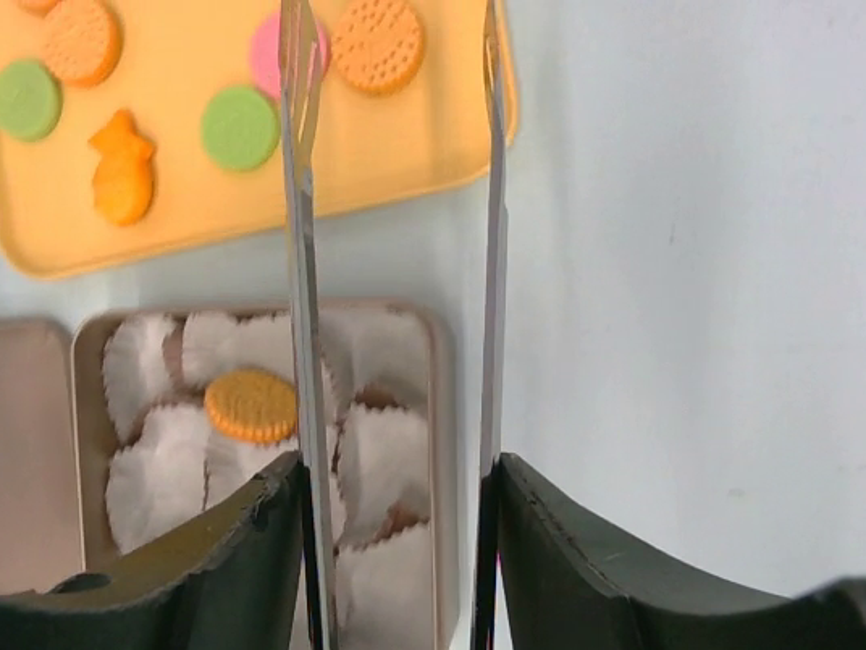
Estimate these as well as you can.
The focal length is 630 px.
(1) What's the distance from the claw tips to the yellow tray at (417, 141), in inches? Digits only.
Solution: 8.8
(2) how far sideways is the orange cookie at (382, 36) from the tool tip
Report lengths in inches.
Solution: 0.4 to the left
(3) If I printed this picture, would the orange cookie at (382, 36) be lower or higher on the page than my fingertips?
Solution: higher
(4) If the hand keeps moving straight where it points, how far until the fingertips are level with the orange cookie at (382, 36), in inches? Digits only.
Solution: 9.8
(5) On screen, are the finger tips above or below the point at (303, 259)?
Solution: below
